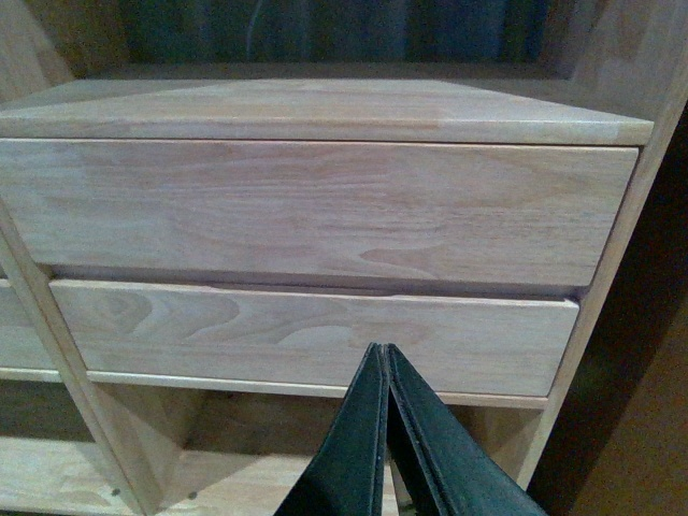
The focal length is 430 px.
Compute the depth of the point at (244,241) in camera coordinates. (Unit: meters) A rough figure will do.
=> about 0.40 meters
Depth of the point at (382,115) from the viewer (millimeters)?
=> about 337 millimeters
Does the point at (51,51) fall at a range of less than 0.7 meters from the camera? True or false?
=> true
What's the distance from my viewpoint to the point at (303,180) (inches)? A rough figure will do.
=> about 14 inches
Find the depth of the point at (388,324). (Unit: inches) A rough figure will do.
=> about 17 inches
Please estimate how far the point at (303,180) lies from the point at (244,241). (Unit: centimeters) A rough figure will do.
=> about 9 centimeters
